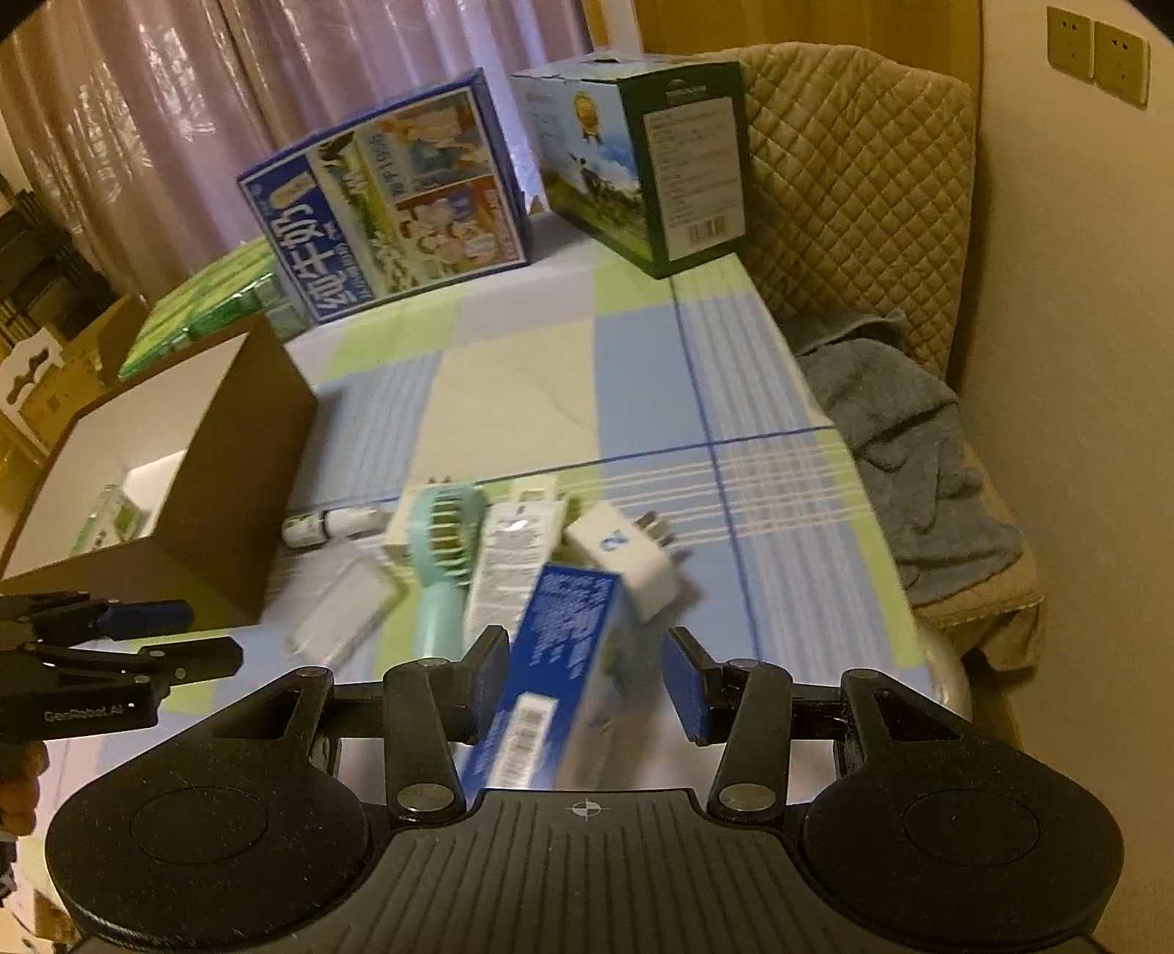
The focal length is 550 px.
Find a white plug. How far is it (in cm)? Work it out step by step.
Location: (625, 548)
Opposite edges: (592, 507), (676, 596)
Apparent span = √((676 − 592)² + (596 − 507)²) = 122 px
Physical span ≈ 6.5 cm
Depth = focal length × physical span / apparent span = 550 × 6.5 / 122 = 29.3 cm
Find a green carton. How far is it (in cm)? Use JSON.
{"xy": [637, 140], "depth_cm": 38.7}
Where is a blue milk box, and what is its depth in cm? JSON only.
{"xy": [401, 200], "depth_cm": 49.2}
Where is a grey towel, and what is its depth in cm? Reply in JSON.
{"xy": [894, 415], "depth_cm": 60.7}
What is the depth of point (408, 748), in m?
0.067
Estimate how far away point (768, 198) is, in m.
0.579
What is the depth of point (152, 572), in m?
0.289
